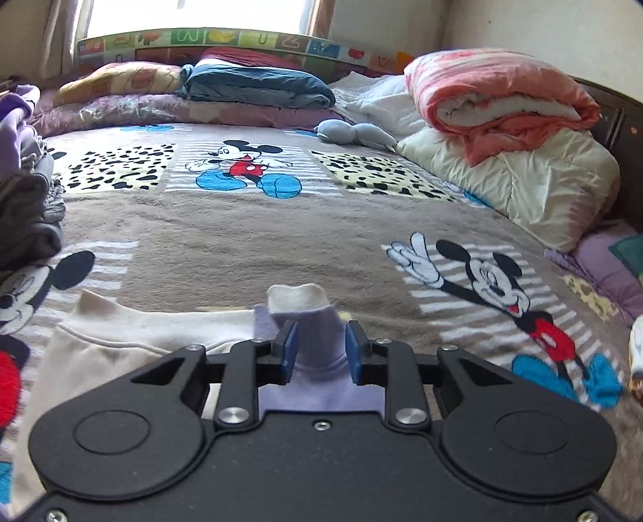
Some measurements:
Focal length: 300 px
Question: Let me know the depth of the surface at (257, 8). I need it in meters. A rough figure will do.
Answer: 1.11

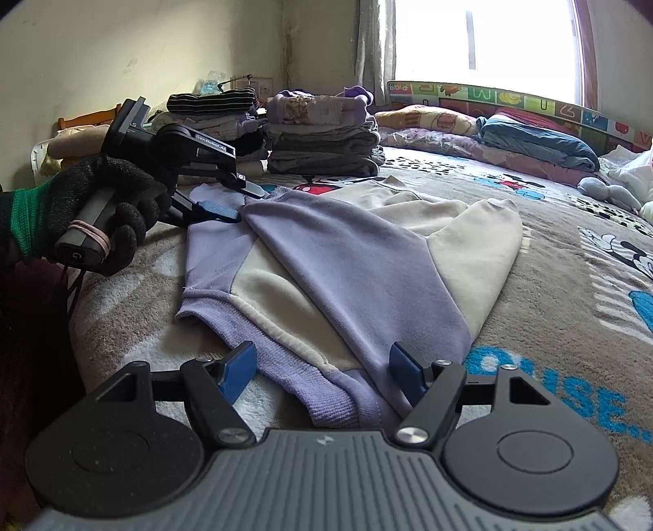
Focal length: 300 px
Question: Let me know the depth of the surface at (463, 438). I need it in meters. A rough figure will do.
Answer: 0.05

